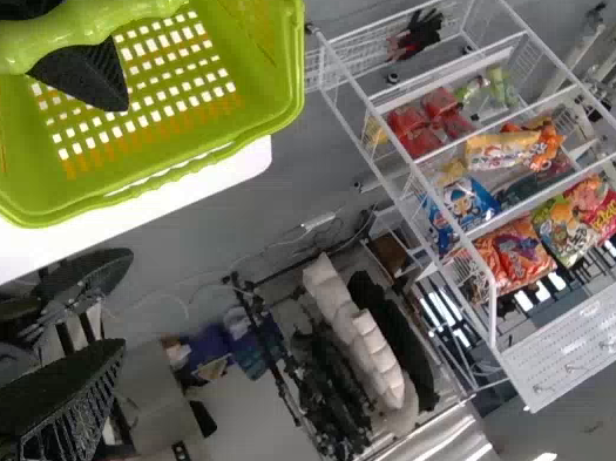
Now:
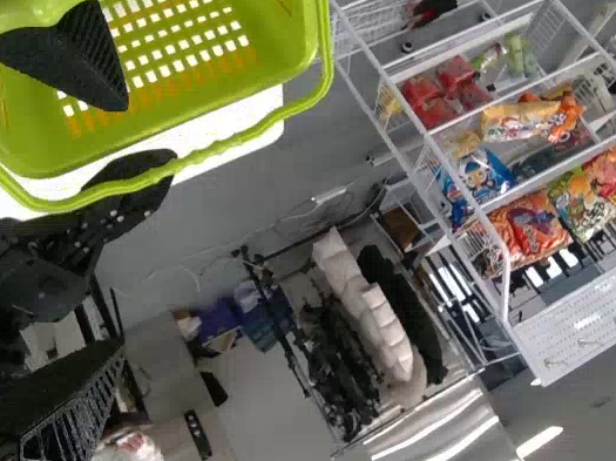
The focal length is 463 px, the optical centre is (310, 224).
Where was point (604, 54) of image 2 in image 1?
[581, 86]
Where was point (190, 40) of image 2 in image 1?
[180, 87]
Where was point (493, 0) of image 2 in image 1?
[474, 34]
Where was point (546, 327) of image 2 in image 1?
[534, 352]
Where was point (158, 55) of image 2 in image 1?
[150, 101]
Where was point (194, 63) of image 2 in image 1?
[183, 109]
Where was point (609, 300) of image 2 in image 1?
[594, 325]
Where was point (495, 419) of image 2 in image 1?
[488, 446]
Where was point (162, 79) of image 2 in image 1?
[153, 123]
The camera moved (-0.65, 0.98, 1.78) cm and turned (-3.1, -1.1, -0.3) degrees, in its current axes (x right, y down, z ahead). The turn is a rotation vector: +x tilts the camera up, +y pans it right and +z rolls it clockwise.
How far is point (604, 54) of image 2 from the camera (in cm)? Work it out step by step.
In image 1: (581, 86)
Lens distortion: small
Without the rotation = (581, 86) rotated by (3.1, 1.1, 0.3) degrees = (599, 58)
Parallax in x = 599 - 604 = -5 px, too small to triangulate
Estimated depth ≈ 149.2 cm
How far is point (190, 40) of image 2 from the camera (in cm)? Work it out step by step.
In image 1: (180, 87)
Lens distortion: small
Without the rotation = (180, 87) rotated by (3.1, 1.1, 0.3) degrees = (188, 59)
Parallax in y = 59 - 40 = 19 px
Pixels from centre = 59 - 224 = -165 px
Depth = (focal length · move down - pixels from centre · move ahead) / parallax = (463 · 0.98 - (-165) · 1.78) / 19 = (453.74 - (-293.7)) / 19 = 747.44 / 19 = 39.3 cm
